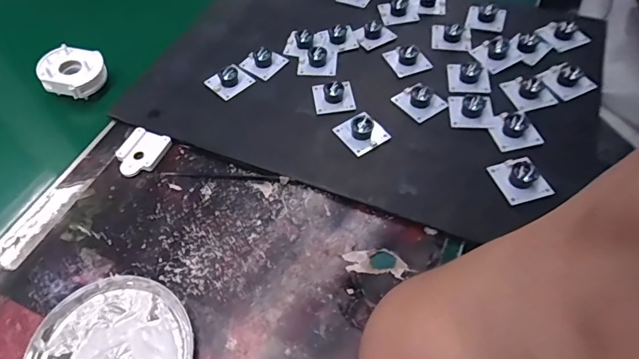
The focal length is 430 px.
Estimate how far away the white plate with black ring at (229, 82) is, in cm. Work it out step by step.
Edge pixels: (203, 82), (255, 79)
Real span ≈ 6.0 cm
Span in pixels = sqrt((255 - 203)^2 + (82 - 79)^2) = 52 px
Depth = focal length * real span / span in pixels = 430 * 6.0 / 52 = 49.6 cm
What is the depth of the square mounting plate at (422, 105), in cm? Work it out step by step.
Edge pixels: (390, 100), (447, 106)
Real span ≈ 6.0 cm
Span in pixels = sqrt((447 - 390)^2 + (106 - 100)^2) = 57 px
Depth = focal length * real span / span in pixels = 430 * 6.0 / 57 = 45.3 cm
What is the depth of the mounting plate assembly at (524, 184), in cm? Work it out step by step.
Edge pixels: (487, 168), (554, 193)
Real span ≈ 6.6 cm
Span in pixels = sqrt((554 - 487)^2 + (193 - 168)^2) = 72 px
Depth = focal length * real span / span in pixels = 430 * 6.6 / 72 = 39.4 cm
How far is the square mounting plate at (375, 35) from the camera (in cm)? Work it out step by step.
Edge pixels: (359, 45), (391, 31)
Real span ≈ 4.3 cm
Span in pixels = sqrt((391 - 359)^2 + (45 - 31)^2) = 35 px
Depth = focal length * real span / span in pixels = 430 * 4.3 / 35 = 52.8 cm
